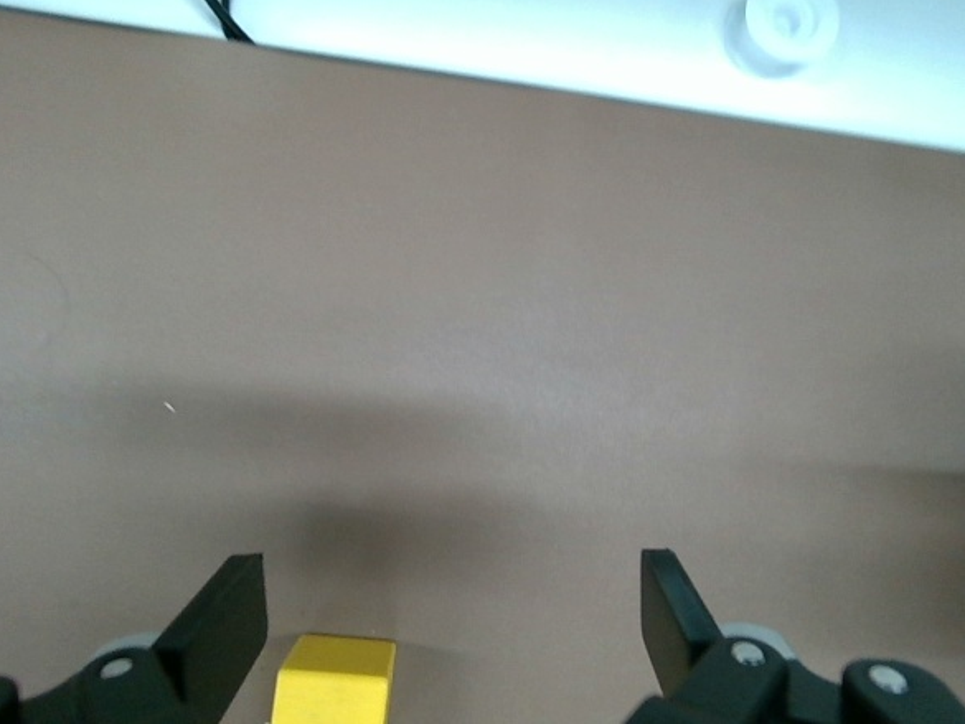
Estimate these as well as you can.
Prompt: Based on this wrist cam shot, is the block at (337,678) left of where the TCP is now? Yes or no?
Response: Yes.

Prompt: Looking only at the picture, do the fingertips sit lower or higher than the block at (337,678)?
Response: Higher.

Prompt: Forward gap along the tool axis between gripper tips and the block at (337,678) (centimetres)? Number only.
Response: 10.8

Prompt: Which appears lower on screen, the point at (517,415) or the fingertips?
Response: The fingertips.

